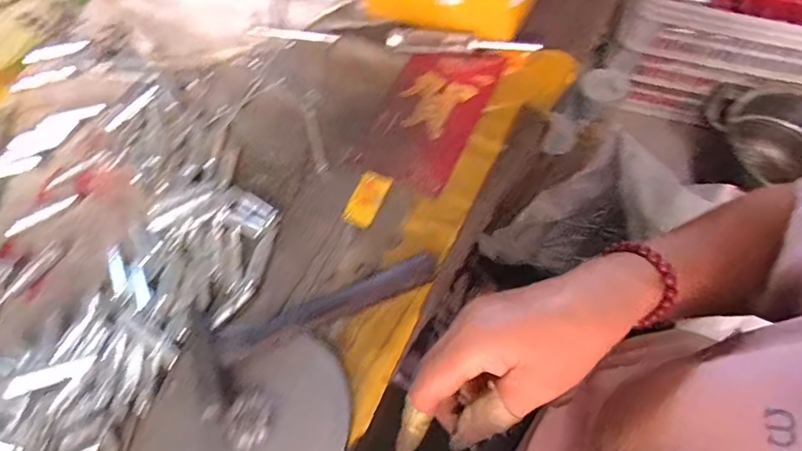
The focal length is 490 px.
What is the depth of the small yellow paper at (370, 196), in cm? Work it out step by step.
Edges: (380, 174), (352, 225)
Real span across the view ~ 4.7 cm
Apparent span = sqrt((380 - 352)**2 + (225 - 174)**2) = 58 px
Depth = focal length * real span / apparent span = 490 * 4.7 / 58 = 39.7 cm
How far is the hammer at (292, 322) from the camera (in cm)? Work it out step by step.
Edges: (191, 344), (429, 281)
Real span across the view ~ 17.3 cm
Apparent span = sqrt((429 - 191)**2 + (344 - 281)**2) = 246 px
Depth = focal length * real span / apparent span = 490 * 17.3 / 246 = 34.5 cm
